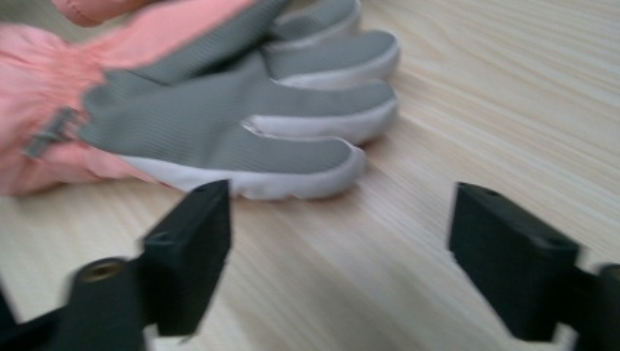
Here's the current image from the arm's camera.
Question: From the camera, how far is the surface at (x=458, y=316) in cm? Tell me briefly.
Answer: It's 12.0cm away.

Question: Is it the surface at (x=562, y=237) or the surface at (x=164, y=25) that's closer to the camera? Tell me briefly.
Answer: the surface at (x=562, y=237)

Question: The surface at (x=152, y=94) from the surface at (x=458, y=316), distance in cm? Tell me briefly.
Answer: Roughly 15.7cm in a straight line.

